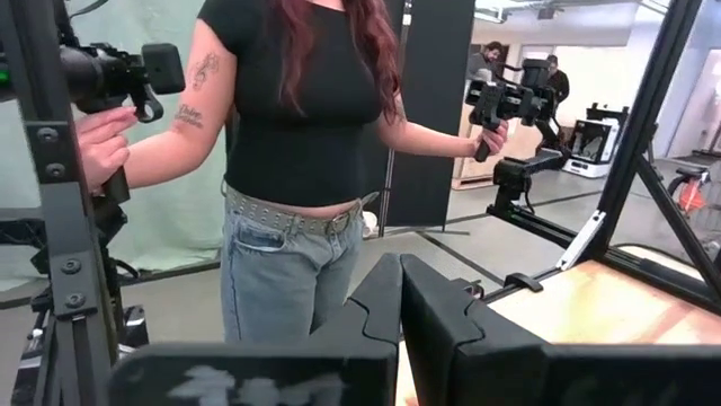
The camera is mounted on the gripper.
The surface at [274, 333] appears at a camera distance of 27.9 in.
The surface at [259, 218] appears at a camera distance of 25.4 in.
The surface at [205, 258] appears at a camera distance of 89.7 in.
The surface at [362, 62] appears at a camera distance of 25.0 in.
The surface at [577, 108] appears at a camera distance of 196.5 in.
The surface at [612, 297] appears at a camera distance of 25.3 in.
